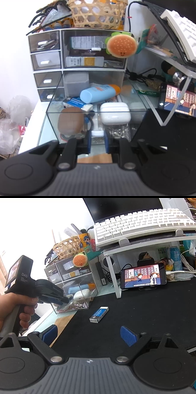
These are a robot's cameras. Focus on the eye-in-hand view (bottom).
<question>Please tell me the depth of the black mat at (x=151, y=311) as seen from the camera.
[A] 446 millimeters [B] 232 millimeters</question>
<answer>B</answer>
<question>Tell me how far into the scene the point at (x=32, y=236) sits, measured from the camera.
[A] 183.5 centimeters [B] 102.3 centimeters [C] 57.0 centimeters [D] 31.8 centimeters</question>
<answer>C</answer>
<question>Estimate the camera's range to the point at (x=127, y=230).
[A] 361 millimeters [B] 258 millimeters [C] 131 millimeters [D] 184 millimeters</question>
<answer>B</answer>
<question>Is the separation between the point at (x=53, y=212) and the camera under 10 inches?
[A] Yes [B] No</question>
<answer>B</answer>
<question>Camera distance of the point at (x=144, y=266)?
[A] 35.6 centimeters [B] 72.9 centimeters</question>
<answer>A</answer>
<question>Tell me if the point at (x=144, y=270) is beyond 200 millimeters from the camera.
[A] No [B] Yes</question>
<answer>B</answer>
